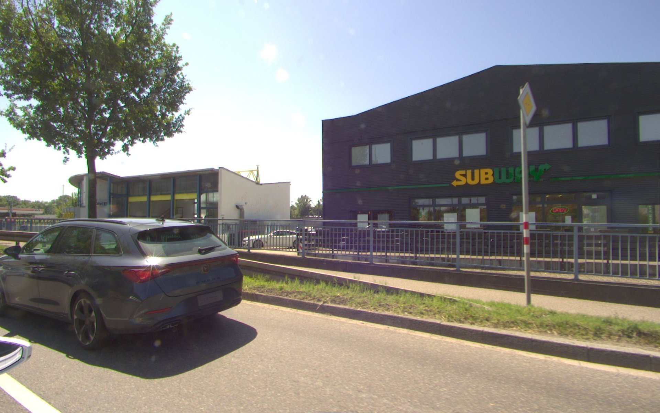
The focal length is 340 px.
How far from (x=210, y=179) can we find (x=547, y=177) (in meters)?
26.0

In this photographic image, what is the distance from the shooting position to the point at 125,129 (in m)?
11.0

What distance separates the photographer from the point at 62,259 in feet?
13.7

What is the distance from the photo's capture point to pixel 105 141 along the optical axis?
10.9 metres

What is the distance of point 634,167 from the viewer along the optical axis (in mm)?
13126

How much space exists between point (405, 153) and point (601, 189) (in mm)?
8166

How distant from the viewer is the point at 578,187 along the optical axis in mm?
13912

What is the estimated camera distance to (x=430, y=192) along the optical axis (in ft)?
54.1

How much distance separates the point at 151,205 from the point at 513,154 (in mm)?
29946

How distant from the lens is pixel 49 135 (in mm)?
11177

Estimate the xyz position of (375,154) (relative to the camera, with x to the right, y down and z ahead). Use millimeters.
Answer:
(2407, -3005, 17910)

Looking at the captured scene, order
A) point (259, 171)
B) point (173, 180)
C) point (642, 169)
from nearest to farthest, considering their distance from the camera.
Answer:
1. point (642, 169)
2. point (173, 180)
3. point (259, 171)

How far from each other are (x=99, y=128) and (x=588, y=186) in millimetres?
18053

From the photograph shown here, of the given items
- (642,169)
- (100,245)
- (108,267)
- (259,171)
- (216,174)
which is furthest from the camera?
(259,171)

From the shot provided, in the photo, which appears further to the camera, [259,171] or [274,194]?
[274,194]

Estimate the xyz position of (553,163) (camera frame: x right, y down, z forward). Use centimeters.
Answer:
(949, -199, 1435)

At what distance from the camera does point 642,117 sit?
43.4 ft

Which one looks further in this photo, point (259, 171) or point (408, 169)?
point (259, 171)

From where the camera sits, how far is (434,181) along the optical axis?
53.8ft

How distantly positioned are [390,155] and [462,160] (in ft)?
11.6

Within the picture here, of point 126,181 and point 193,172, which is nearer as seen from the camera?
point 193,172

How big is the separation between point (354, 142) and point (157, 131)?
396 inches

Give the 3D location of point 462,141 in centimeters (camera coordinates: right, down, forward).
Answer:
(627, -324, 1599)
